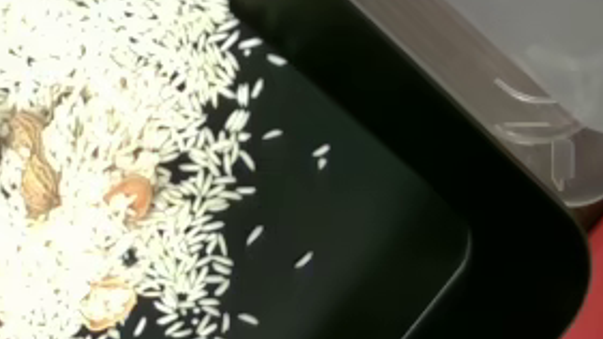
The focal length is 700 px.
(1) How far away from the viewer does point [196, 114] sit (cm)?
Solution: Around 20.2 cm.
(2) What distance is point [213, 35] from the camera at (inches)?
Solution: Around 7.9 in.
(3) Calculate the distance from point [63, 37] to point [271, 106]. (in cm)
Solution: Around 6.3 cm.
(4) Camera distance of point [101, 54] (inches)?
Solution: Around 7.4 in.
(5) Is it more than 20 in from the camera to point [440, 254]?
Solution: No.
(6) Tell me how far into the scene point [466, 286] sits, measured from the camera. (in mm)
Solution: Around 240 mm.
